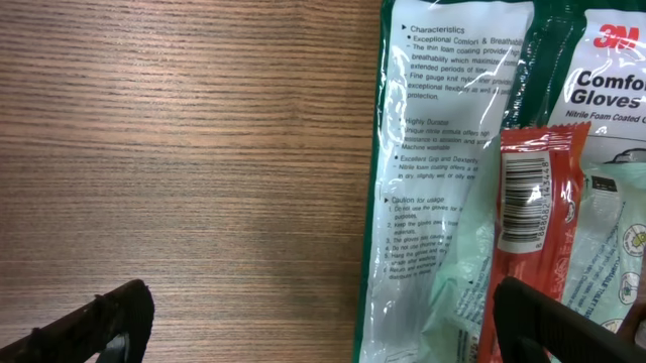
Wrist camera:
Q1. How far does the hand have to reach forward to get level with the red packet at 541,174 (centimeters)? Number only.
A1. 2.0

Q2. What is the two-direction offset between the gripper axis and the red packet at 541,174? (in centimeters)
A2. 6.8 right, 3.0 up

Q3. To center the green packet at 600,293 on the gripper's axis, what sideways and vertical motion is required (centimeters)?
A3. 10.8 right, 2.2 down

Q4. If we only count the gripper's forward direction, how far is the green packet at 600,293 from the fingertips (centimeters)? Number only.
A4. 2.4

